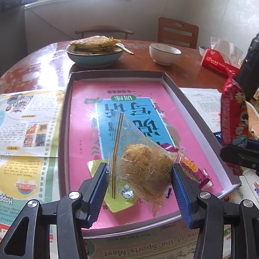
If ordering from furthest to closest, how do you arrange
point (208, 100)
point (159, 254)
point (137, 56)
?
point (137, 56) > point (208, 100) > point (159, 254)

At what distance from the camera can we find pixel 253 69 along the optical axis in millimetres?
341

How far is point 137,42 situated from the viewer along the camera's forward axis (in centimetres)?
66.7

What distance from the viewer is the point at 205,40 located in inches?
40.81

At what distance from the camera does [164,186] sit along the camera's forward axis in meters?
0.10

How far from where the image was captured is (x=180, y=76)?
1.428 ft

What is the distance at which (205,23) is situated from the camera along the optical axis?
37.55 inches

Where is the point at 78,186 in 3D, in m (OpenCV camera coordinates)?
(-0.065, 0.070, 0.168)

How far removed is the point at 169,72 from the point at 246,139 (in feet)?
1.26

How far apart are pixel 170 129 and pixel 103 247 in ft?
0.70

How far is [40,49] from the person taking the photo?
52.4 centimetres

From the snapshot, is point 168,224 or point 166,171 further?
point 168,224

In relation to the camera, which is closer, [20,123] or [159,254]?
[159,254]

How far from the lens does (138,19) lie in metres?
1.08

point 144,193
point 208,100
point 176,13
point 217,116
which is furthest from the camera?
point 176,13

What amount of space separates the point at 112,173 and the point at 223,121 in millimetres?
112

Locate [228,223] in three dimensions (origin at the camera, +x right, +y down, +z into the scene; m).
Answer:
(0.053, 0.053, 0.057)

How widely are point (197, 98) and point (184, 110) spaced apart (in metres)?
0.11

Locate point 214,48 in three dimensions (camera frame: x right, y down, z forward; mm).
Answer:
(361, -354, 496)

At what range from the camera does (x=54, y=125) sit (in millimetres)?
241

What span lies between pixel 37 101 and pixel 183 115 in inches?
12.25

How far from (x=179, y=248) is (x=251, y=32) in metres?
1.21

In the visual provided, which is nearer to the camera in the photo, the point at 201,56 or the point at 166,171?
the point at 166,171
